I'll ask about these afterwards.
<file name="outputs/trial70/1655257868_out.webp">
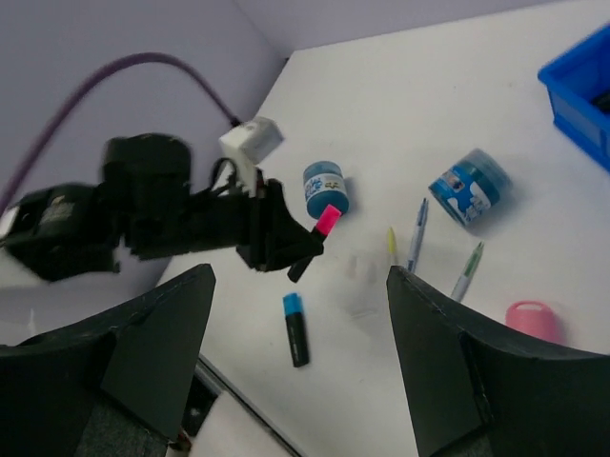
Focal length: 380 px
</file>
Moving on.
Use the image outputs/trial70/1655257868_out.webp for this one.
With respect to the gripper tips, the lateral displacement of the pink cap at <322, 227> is 1.5cm right.
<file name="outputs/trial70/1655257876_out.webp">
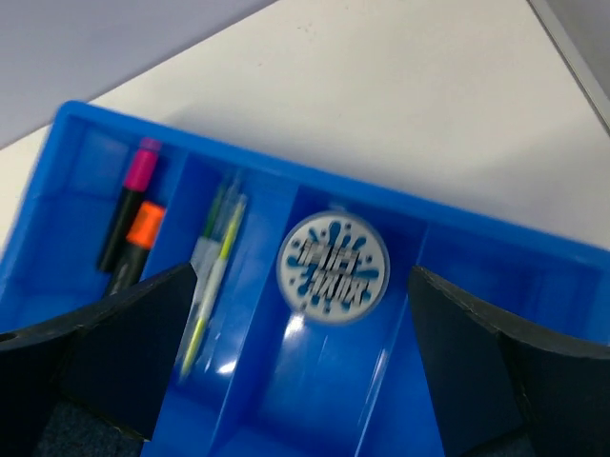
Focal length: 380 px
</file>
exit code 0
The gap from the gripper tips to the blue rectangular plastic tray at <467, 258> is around 15.7cm.
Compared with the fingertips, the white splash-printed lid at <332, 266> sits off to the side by 1.6cm right.
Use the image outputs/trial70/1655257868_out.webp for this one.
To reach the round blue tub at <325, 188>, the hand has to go right.
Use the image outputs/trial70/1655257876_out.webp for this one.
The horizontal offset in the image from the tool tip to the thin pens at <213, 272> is 7.1cm left.
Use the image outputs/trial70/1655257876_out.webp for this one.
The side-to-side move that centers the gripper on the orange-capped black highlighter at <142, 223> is 13.1cm left.
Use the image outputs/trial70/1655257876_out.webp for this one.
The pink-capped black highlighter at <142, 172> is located 20.9cm from the end effector's fingertips.
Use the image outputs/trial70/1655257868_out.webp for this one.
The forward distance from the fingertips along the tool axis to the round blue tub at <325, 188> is 31.2cm.
